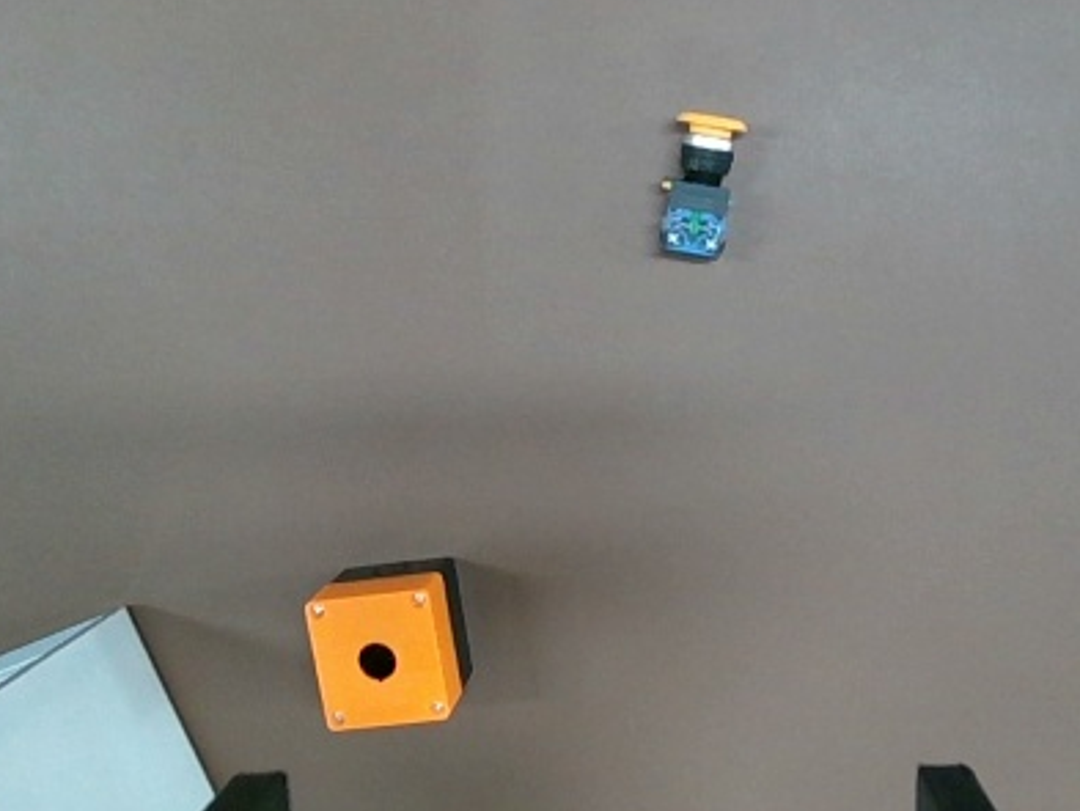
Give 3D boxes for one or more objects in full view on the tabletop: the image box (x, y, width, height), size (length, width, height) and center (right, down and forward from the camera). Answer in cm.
orange black box: [305, 558, 168, 173]; [8.5, 8.2, 6.1]; [-8.1, 13.5, 64.3] cm

